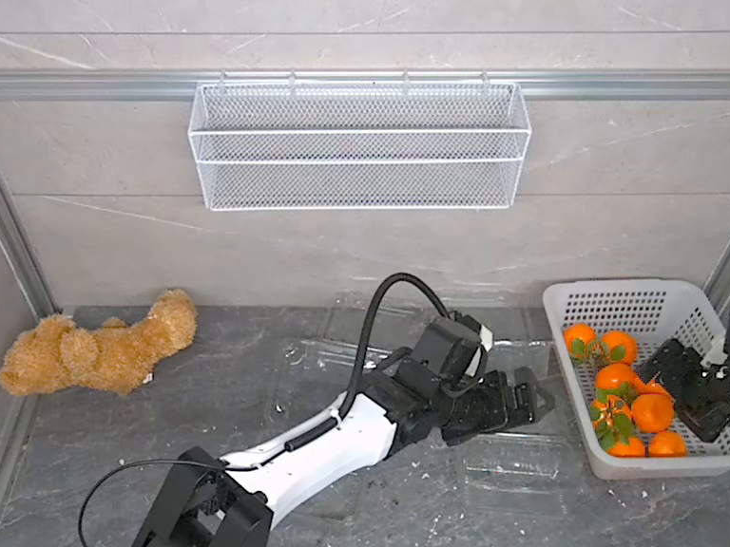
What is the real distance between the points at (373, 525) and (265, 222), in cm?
51.5
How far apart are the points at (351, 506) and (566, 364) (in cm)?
37.9
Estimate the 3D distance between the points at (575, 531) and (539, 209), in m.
0.50
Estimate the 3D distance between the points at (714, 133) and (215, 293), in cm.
83.5
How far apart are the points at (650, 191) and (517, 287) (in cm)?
26.4
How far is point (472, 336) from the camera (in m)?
0.72
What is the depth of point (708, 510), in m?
0.99
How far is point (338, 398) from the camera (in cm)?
66.9
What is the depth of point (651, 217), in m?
1.12
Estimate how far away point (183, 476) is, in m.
0.55
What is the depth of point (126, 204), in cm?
109.4
